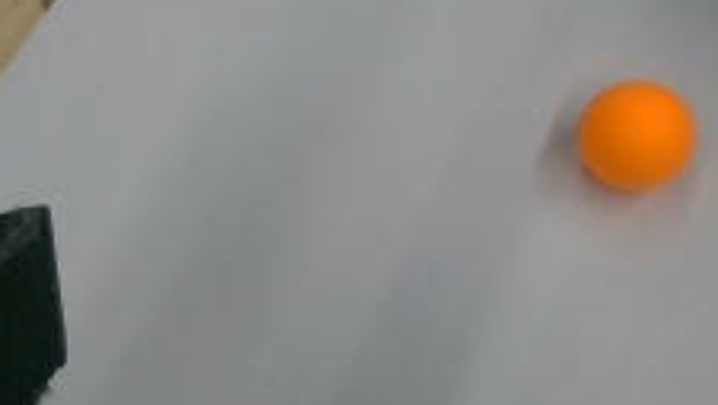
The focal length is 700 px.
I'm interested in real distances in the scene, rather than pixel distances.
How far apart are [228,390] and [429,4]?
19.1 centimetres

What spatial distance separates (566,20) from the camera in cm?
30.7

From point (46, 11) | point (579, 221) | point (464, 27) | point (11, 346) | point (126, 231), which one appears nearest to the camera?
point (11, 346)

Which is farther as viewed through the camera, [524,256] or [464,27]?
[464,27]

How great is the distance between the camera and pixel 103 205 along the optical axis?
11.71 inches

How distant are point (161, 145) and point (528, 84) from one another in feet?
0.533

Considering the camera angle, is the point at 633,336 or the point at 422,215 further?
the point at 422,215

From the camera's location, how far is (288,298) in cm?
27.1

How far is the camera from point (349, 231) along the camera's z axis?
279 mm

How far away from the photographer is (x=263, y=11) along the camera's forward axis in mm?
329

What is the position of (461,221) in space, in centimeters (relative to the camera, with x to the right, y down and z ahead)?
(4.0, 0.7, 27.6)

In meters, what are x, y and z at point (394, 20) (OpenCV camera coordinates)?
(0.016, -0.084, 0.318)

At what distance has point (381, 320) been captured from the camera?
0.263 meters

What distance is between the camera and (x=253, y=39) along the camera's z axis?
1.060 ft

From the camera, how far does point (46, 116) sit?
320 millimetres

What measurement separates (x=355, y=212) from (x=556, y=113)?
93 millimetres

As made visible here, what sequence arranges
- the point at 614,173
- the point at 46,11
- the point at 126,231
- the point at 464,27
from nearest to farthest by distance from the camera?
the point at 614,173 < the point at 126,231 < the point at 464,27 < the point at 46,11

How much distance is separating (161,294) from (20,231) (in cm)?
20.7

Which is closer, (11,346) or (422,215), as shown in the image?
(11,346)

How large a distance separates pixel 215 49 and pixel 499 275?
6.61 inches

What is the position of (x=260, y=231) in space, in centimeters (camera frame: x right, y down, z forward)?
(-4.1, 1.2, 28.4)

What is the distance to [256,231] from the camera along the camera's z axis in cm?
28.4

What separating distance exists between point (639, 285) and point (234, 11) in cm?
21.7
